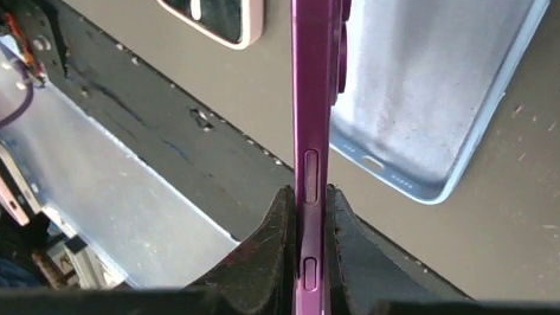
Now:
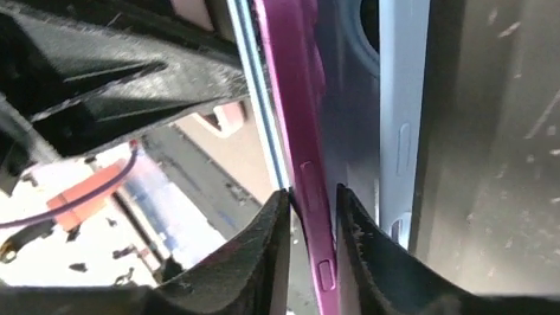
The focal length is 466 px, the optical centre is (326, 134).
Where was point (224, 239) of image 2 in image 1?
[156, 176]
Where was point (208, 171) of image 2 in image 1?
[166, 97]
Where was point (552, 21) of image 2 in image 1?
out of view
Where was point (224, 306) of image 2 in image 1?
on the gripper
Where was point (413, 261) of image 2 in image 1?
on the gripper
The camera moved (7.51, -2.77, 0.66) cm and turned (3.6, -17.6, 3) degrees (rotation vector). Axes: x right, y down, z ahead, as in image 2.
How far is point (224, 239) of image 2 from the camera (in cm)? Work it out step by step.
In image 1: (156, 176)
Lens distortion: small
Without the rotation = (156, 176) rotated by (-3.6, 17.6, -3) degrees = (308, 207)
Shift in x = 308 - 224 = 84 px
Pixels from centre = 308 - 326 = -18 px
Depth = (focal length * move right - pixels from centre * move ahead) / shift = (466 * 7.51 - (-18) * 0.66) / 84 = (3499.66 - (-11.88)) / 84 = 3511.54 / 84 = 41.8 cm
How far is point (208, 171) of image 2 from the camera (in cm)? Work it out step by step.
In image 1: (166, 97)
Lens distortion: small
Without the rotation = (166, 97) rotated by (-3.6, 17.6, -3) degrees = (314, 132)
Shift in x = 314 - 208 = 106 px
Pixels from centre = 314 - 326 = -12 px
Depth = (focal length * move right - pixels from centre * move ahead) / shift = (466 * 7.51 - (-12) * 0.66) / 106 = (3499.66 - (-7.92)) / 106 = 3507.58 / 106 = 33.1 cm
